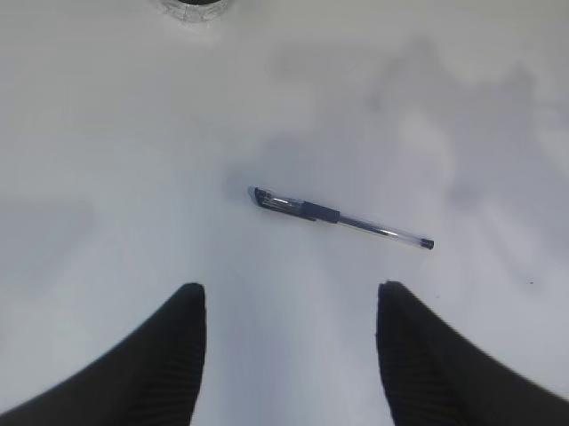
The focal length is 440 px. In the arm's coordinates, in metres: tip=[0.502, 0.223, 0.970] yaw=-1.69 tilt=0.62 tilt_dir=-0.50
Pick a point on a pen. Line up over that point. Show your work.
Pen: pixel (337, 216)
Going straight down, the gripper lands at: (216, 297)
Error right in the picture ≈ 0.089 m
Error up in the picture ≈ 0.060 m
Picture right, in the arm's axes = (cos(yaw), sin(yaw)) = (cos(-1.69), sin(-1.69)) = (-0.119, -0.993)
Picture up, in the arm's axes = (-sin(yaw), cos(yaw)) = (0.993, -0.119)
Move = error right · picture right + error up · picture up = 0.089 · (-0.119, -0.993) + 0.060 · (0.993, -0.119) = (0.049, -0.096) m
Goal = tip + move = (0.502, 0.223) + (0.049, -0.096) = (0.551, 0.127) m
Length of the move = √(0.049² + (-0.096)²) = 0.108 m
Lined up to begin with (within 0.02 m)? 0.108 ≥ 0.02, so no
